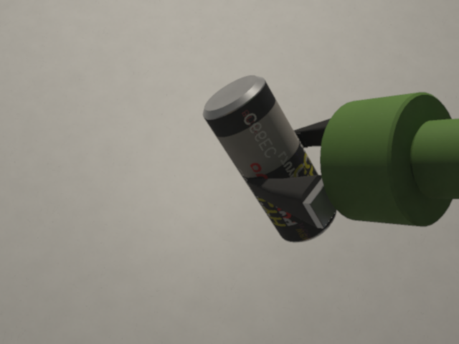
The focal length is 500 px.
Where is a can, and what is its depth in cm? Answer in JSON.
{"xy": [262, 145], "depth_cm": 36.1}
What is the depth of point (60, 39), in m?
1.760
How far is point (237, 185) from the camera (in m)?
1.495
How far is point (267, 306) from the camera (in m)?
1.322
